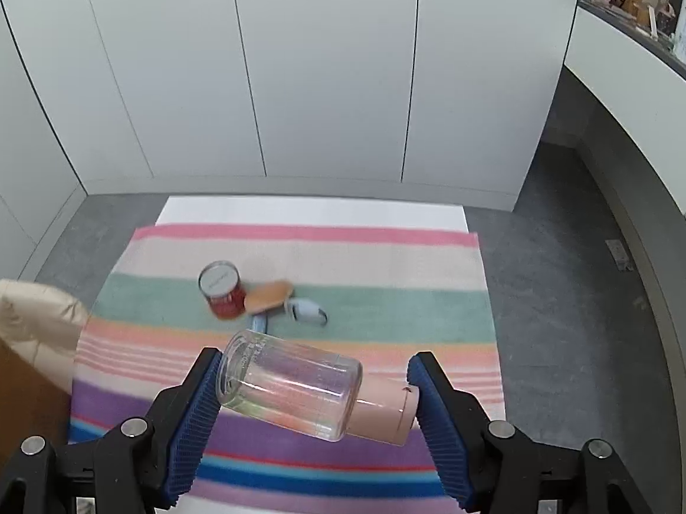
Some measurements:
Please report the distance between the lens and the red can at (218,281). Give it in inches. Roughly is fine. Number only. 18
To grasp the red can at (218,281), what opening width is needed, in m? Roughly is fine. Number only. 0.05
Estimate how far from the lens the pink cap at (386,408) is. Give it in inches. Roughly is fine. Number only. 4
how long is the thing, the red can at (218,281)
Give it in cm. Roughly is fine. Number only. 8
